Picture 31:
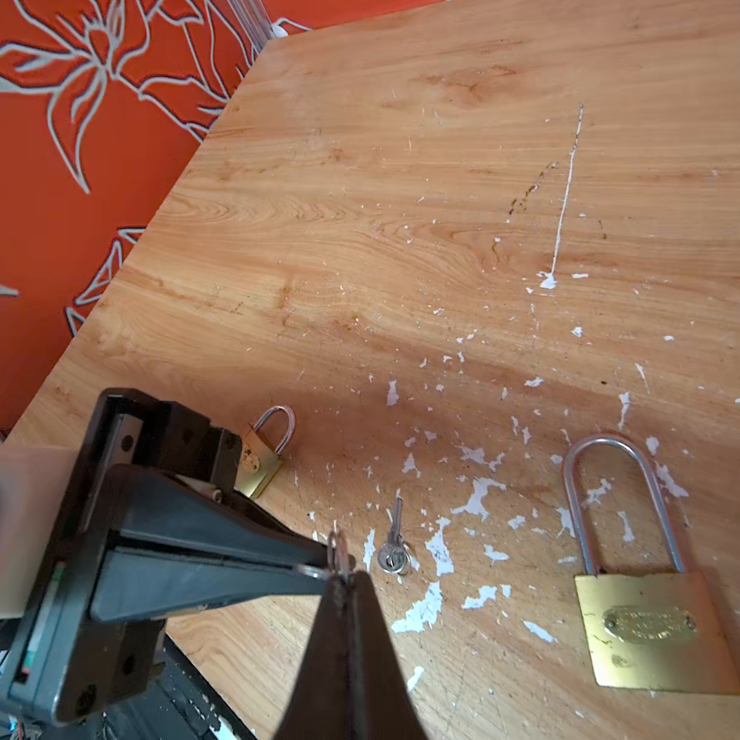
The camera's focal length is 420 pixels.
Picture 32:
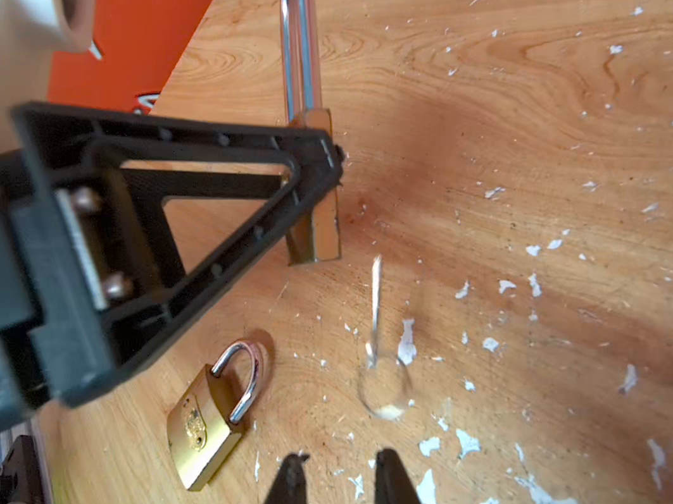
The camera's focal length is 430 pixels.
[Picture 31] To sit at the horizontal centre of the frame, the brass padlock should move left.
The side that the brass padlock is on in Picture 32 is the left.
